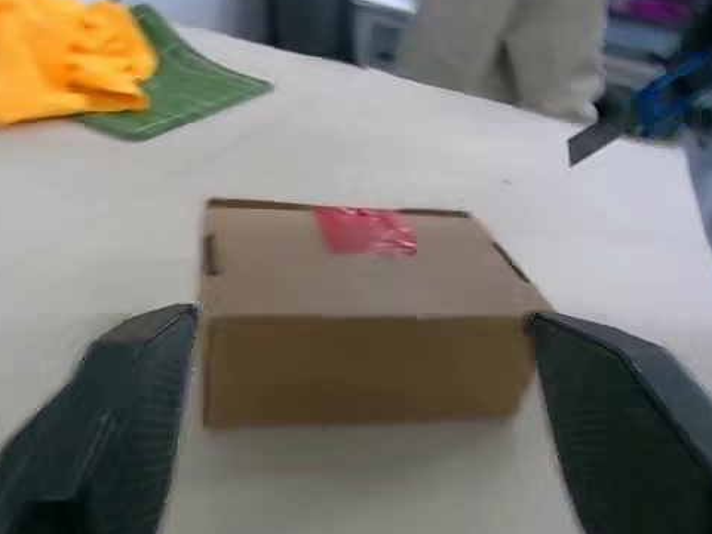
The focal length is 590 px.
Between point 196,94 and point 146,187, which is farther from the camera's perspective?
point 196,94

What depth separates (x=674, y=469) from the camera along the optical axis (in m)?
0.06

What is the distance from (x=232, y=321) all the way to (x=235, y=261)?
0.04 m

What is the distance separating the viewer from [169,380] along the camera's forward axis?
0.270 ft

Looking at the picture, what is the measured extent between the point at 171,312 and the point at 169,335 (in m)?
0.01

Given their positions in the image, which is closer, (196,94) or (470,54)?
(196,94)

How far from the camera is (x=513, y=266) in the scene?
0.29 metres

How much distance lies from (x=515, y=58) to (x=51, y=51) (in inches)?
26.42

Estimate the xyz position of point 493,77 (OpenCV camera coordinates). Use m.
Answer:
(0.217, -0.302, 0.961)

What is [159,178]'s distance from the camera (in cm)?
44.8

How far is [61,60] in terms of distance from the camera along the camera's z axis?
0.53 metres

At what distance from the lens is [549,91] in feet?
3.01

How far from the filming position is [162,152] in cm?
49.0

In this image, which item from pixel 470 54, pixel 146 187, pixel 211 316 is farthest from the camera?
pixel 470 54

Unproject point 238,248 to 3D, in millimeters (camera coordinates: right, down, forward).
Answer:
(-54, -8, 263)

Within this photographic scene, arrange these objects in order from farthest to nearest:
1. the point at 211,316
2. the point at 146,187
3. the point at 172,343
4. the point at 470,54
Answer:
the point at 470,54, the point at 146,187, the point at 211,316, the point at 172,343

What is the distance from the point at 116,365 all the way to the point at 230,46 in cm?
78.7

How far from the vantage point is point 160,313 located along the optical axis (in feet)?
0.32

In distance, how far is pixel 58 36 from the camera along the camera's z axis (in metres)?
0.54

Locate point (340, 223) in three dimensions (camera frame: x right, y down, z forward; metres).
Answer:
(-0.008, -0.022, 0.299)

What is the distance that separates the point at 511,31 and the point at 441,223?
2.332 feet

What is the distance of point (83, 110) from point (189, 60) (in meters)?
0.20

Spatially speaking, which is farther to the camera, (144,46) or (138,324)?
(144,46)
